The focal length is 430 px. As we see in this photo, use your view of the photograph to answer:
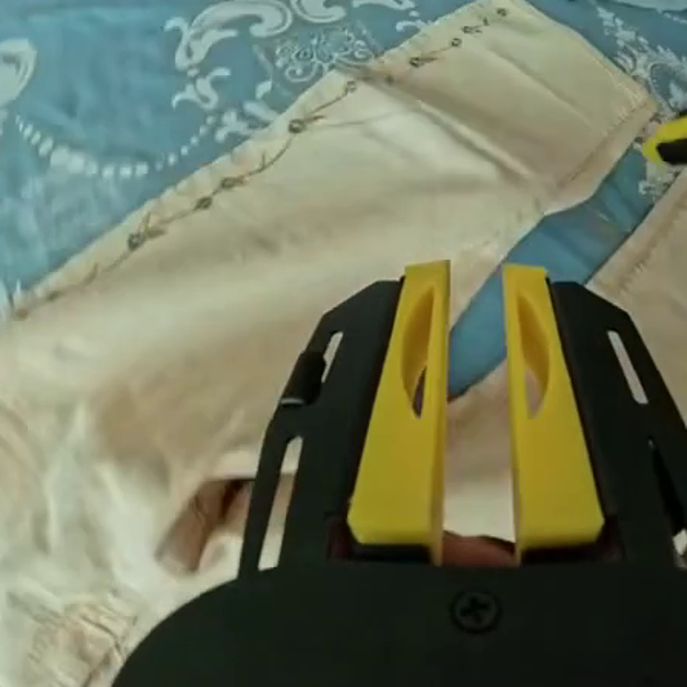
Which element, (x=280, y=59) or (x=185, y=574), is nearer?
(x=185, y=574)

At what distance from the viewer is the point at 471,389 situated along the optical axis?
0.355 metres

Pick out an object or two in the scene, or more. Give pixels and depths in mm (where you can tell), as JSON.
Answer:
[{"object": "blue bedspread", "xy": [117, 26]}, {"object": "pants", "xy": [240, 257], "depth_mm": 369}]

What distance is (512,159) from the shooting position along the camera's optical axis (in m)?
0.408

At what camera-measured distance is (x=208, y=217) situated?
0.372m

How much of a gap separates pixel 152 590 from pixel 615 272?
519 millimetres

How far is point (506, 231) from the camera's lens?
1.285ft

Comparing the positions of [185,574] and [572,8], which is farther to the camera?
[572,8]

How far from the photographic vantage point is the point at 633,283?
380 millimetres

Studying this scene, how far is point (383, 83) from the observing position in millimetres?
424

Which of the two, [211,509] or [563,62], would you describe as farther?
[563,62]

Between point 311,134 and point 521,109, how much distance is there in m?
0.247

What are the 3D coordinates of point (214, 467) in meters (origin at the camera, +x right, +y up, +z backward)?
(-0.099, -0.092, -0.321)

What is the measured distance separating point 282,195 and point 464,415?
25.2 centimetres

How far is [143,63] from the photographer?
16.65 inches

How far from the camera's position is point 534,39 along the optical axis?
0.450 meters

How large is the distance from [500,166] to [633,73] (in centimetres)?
33.9

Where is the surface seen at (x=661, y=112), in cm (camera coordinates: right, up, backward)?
(43.9, 33.0, -44.1)
